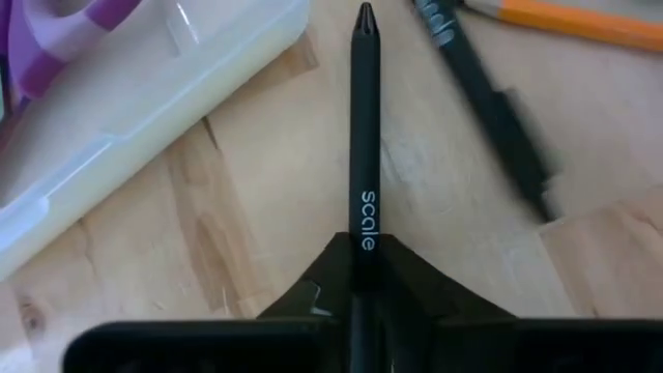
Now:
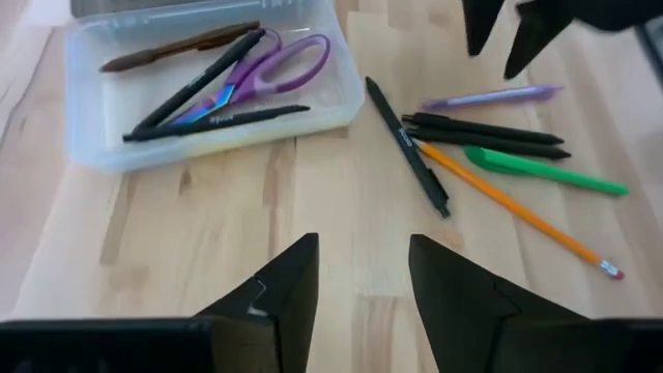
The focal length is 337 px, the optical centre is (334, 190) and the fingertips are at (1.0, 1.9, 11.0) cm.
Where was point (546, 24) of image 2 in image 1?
out of view
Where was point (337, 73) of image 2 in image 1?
out of view
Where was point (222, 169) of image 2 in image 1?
[88, 257]
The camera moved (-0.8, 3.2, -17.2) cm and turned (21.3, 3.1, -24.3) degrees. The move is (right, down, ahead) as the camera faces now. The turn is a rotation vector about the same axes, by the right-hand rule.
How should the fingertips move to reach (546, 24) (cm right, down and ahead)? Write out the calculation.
Same point in image 1: out of view, so can't triangulate
Depth ≈ 22.5 cm
Right of the camera ≈ 14.4 cm
Down from the camera ≈ -11.3 cm
Offset = (right, down, depth) − fingertips = (14.4, -11.3, 22.5) − (1.0, 1.9, 11.0) = (13.4, -13.2, 11.5) cm
Would the fingertips close on that exact spot? no
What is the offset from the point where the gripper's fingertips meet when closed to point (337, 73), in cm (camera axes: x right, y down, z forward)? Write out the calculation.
Same point in image 1: out of view, so can't triangulate
Depth ≈ 28.6 cm
Right of the camera = (x − centre x) × depth ÷ focal length = (337 − 334) × 28.6 ÷ 337 = 0.3 cm
Down from the camera = (y − centre y) × depth ÷ focal length = (73 − 190) × 28.6 ÷ 337 = -9.9 cm
Offset = (right, down, depth) − fingertips = (0.3, -9.9, 28.6) − (1.0, 1.9, 11.0) = (-0.7, -11.8, 17.6) cm
Would the fingertips close on that exact spot? no
